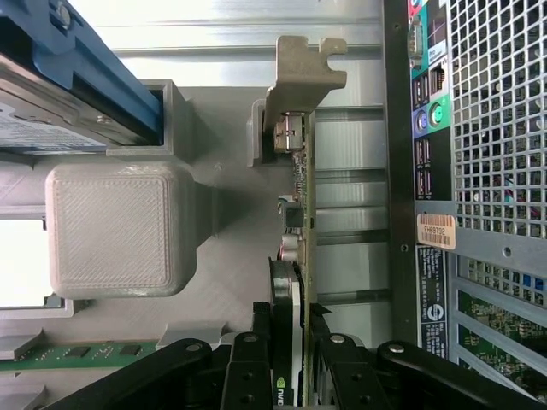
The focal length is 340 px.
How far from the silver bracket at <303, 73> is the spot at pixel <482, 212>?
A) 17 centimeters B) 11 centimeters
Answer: B) 11 centimeters
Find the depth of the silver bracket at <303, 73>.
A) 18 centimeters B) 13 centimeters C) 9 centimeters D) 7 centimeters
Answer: C) 9 centimeters
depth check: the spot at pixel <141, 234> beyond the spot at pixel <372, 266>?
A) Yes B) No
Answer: B) No
